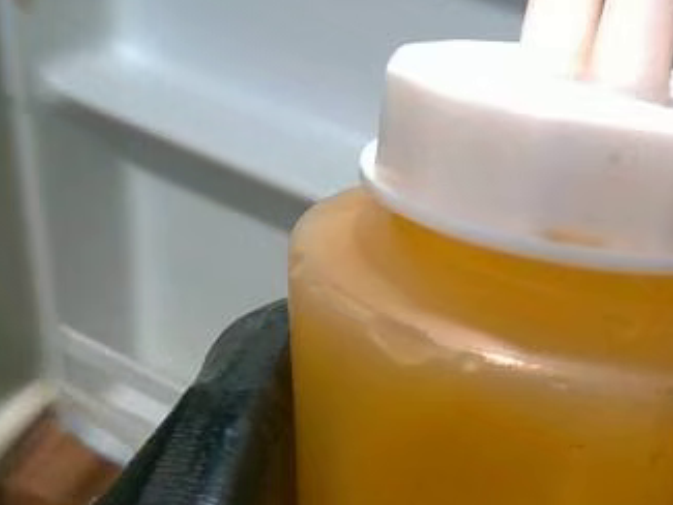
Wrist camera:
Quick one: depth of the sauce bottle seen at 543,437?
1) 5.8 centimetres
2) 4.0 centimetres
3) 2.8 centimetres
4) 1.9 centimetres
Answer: 1
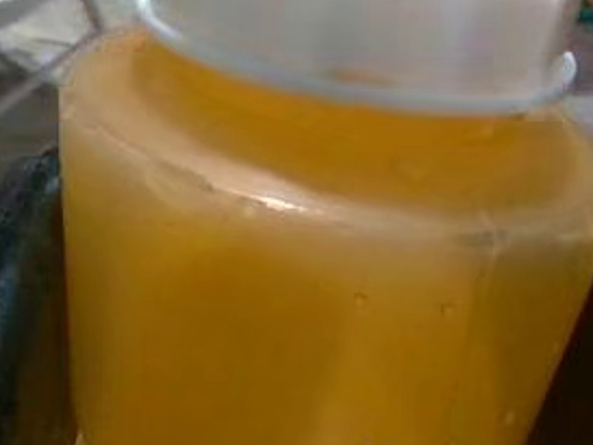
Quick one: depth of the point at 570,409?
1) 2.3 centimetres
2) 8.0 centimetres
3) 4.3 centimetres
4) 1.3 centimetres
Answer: 2
